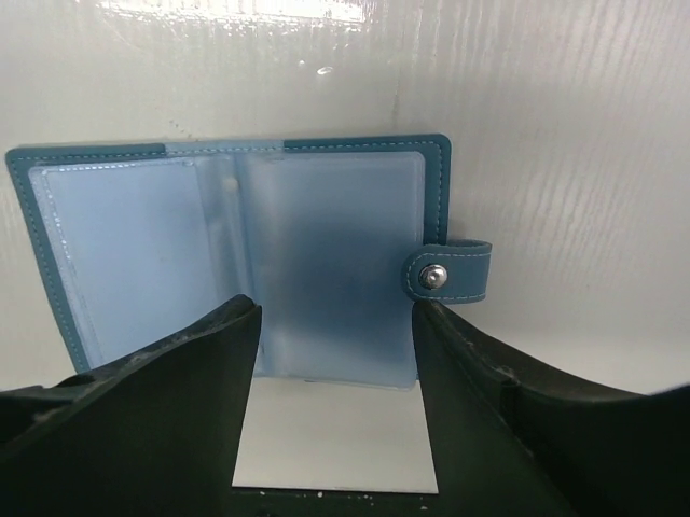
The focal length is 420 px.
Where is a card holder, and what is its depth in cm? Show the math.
Pixel: (149, 234)
Endpoints: (41, 272), (487, 259)
Size in pixels = sqrt((487 - 41)**2 + (272 - 259)**2) = 446 px
Real size ~ 17.3 cm
Depth = focal length * real size / size in pixels = 420 * 17.3 / 446 = 16.3 cm
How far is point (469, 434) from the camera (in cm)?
8.6
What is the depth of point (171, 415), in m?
0.08
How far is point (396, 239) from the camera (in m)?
0.16
